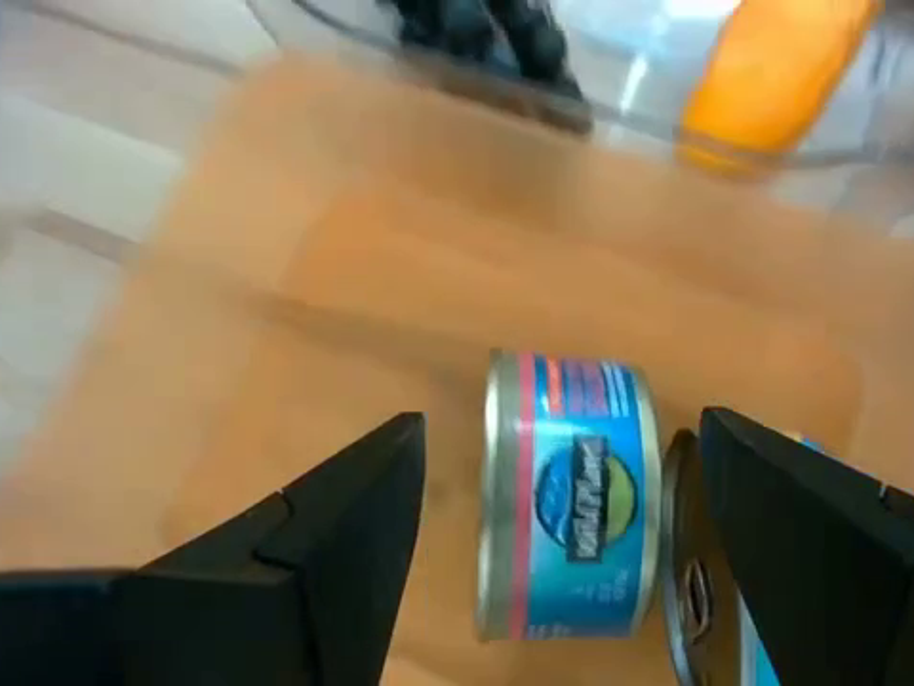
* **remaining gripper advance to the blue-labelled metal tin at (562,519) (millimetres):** 28
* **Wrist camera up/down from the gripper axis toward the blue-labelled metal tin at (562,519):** down
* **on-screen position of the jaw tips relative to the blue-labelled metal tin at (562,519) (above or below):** above
